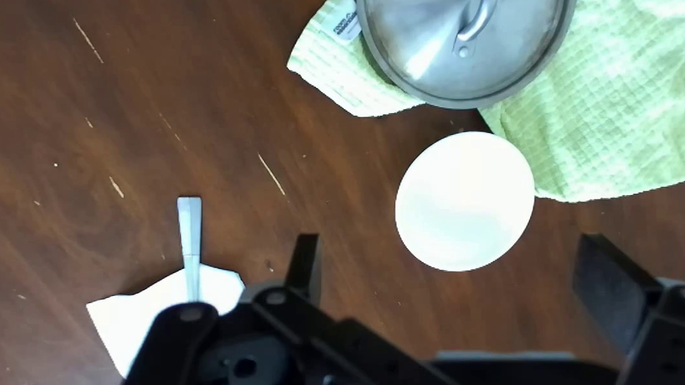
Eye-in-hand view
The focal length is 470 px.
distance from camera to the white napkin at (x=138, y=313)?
Roughly 44.8 cm.

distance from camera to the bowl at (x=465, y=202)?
Roughly 46.5 cm.

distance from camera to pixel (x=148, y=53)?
Roughly 38.8 cm.

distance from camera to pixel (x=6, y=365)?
Roughly 44.6 cm.

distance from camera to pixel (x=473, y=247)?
Roughly 46.7 cm.

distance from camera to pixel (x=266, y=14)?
Roughly 39.3 cm.

